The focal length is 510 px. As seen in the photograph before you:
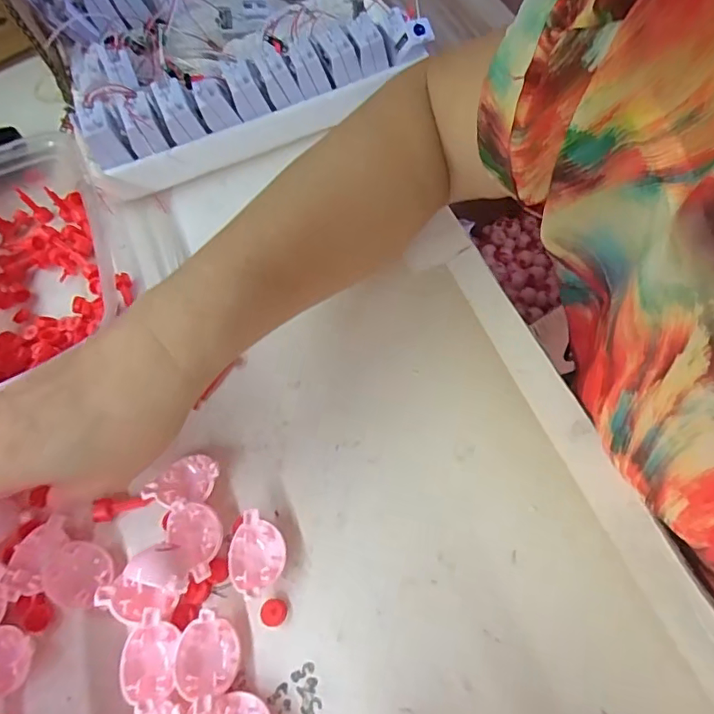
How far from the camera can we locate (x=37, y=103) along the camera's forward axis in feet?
1.668

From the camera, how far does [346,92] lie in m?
0.400

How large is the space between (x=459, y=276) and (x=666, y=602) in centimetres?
21.3

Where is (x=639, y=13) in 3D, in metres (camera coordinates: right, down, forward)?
(0.096, -0.117, 0.161)

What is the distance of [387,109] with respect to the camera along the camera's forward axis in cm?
27.7

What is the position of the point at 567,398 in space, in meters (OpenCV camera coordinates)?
(0.123, 0.023, 0.291)

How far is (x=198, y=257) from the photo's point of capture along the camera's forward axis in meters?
0.252

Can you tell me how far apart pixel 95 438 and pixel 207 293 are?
80mm

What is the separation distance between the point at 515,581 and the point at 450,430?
0.084 metres

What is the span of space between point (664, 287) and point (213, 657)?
27.1cm

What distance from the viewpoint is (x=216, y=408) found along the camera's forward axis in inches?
12.74

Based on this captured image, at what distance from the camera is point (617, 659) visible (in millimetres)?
233

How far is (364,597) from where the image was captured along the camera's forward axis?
0.862 feet

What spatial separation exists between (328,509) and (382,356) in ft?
0.318

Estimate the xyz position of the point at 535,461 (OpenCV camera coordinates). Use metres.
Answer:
(0.098, 0.057, 0.278)

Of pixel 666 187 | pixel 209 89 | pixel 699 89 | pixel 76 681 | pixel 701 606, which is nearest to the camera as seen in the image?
pixel 699 89

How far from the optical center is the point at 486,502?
27.4 centimetres

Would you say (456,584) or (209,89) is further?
(209,89)

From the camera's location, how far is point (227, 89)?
37.5 cm

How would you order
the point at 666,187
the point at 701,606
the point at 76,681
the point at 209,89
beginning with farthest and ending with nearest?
the point at 209,89, the point at 76,681, the point at 701,606, the point at 666,187

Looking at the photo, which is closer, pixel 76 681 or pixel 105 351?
pixel 105 351

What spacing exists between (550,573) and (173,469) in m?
0.210

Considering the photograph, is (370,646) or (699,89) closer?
(699,89)
